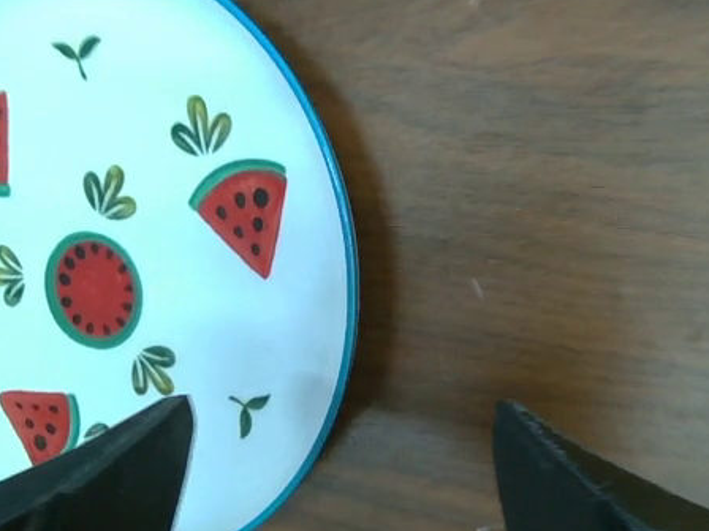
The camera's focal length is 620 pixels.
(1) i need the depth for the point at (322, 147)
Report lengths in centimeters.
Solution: It's about 17 cm away.
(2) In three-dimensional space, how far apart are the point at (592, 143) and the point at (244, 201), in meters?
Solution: approx 0.10 m
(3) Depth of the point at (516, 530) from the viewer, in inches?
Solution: 5 in, roughly.
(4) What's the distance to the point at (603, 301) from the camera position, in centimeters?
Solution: The depth is 17 cm.
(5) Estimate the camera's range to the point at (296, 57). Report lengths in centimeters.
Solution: Roughly 19 cm from the viewpoint.
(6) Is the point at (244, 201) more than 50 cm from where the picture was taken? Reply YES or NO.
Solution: NO
